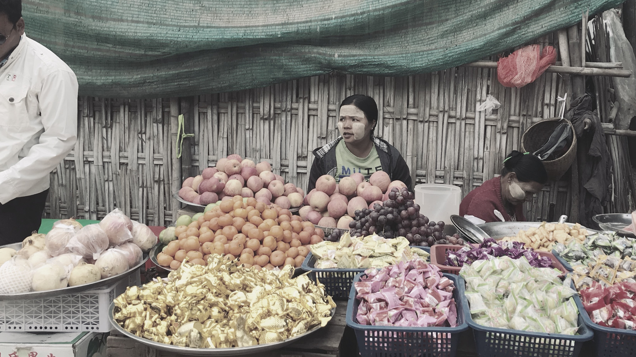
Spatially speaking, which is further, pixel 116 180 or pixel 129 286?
pixel 116 180

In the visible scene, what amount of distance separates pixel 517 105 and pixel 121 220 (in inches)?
121

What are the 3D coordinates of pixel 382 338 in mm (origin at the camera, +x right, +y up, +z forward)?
(215, -530, 1731)

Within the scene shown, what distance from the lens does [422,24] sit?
389 cm

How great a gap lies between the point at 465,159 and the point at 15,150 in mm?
3169

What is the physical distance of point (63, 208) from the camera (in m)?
4.93

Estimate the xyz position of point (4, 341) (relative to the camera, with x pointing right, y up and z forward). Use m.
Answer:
(-1.34, -0.70, 2.27)

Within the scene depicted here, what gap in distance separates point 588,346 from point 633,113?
3683 mm

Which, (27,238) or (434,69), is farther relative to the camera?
(434,69)

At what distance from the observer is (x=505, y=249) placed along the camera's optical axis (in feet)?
7.23

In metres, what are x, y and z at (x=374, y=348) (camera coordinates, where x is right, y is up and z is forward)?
(0.19, -0.57, 1.75)

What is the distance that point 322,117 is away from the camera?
14.5ft

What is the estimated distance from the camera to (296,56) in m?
4.13

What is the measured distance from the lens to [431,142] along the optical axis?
431 cm

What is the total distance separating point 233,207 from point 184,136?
209cm

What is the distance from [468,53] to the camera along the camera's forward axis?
12.7ft

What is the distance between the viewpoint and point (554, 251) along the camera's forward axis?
241 cm

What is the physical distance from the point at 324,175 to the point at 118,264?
5.35 ft

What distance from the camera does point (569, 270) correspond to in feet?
7.14

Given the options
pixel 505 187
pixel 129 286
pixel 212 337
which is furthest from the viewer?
pixel 505 187

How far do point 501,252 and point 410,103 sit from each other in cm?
231

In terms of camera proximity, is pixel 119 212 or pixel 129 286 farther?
pixel 119 212

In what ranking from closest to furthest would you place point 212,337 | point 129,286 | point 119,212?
point 212,337, point 129,286, point 119,212
